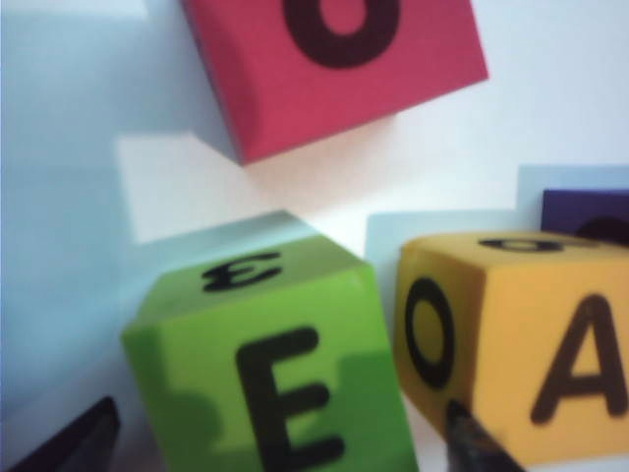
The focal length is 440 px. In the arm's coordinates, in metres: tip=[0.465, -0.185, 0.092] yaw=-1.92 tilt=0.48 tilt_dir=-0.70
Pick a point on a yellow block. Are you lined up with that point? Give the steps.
Yellow block: at (520, 345)
Where the gripper would land: (279, 416)
Error right in the picture ≈ 0.053 m
Error up in the picture ≈ 0.015 m
Picture right, in the arm's axes = (cos(yaw), sin(yaw)) = (cos(-1.92), sin(-1.92)) = (-0.342, -0.940)
Picture up, in the arm's axes = (-sin(yaw), cos(yaw)) = (0.940, -0.342)
Move = error right × picture right + error up × picture up = 0.053 × (-0.342, -0.940) + 0.015 × (0.940, -0.342) = (-0.004, -0.055) m
Goal = tip + move = (0.465, -0.185) + (-0.004, -0.055) = (0.461, -0.240) m
Distance to move = √((-0.004)² + (-0.055)²) = 0.055 m
Lined up (within 0.02 m)? 0.055 ≥ 0.02, so no
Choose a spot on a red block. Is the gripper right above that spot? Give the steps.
Red block: at (335, 64)
Where the gripper would land: (279, 416)
Error right in the picture ≈ 0.008 m
Error up in the picture ≈ 0.070 m
Picture right, in the arm's axes = (cos(yaw), sin(yaw)) = (cos(-1.92), sin(-1.92)) = (-0.342, -0.940)
Picture up, in the arm's axes = (-sin(yaw), cos(yaw)) = (0.940, -0.342)
Move = error right × picture right + error up × picture up = 0.008 × (-0.342, -0.940) + 0.070 × (0.940, -0.342) = (0.063, -0.031) m
Goal = tip + move = (0.465, -0.185) + (0.063, -0.031) = (0.528, -0.216) m
Distance to move = √(0.063² + (-0.031)²) = 0.070 m
Lined up (within 0.02 m)? 0.070 ≥ 0.02, so no
